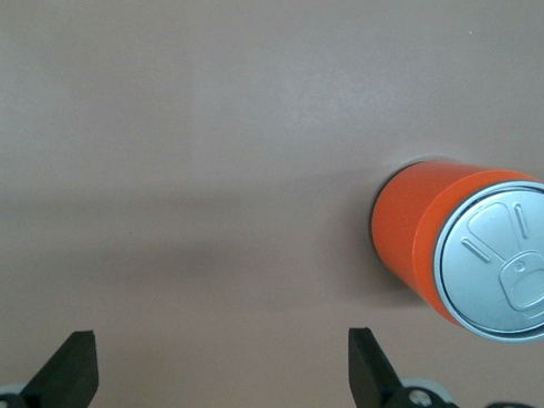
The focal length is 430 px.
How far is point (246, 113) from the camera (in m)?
0.60
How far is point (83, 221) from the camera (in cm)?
62.8
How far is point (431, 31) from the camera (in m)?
0.59
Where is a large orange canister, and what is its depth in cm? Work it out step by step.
Position in the image: (493, 244)
Endpoints: (448, 318), (521, 173)
Apparent size = √((521 − 448)² + (318 − 173)²) = 162 px
Actual size ≈ 16.7 cm
Distance = focal length × actual size / apparent size = 430 × 16.7 / 162 = 44.3 cm
